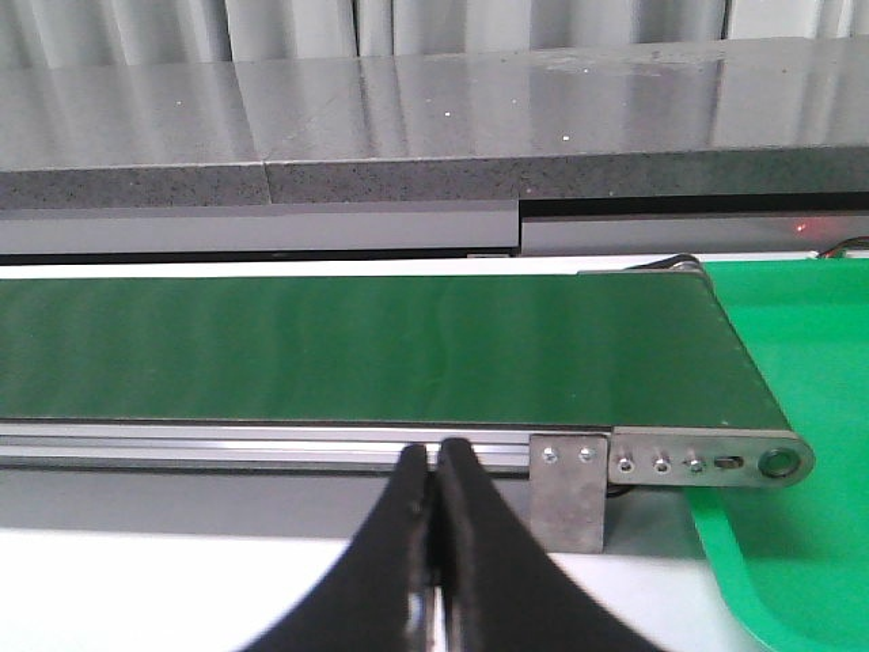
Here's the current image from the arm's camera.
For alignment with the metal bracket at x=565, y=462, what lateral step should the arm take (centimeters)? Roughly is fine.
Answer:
right by 6
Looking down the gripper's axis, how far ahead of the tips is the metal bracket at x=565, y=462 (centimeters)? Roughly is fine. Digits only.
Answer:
15
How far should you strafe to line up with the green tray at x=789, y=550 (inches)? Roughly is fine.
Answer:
right by 6
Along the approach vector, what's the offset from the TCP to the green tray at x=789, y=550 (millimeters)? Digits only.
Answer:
143
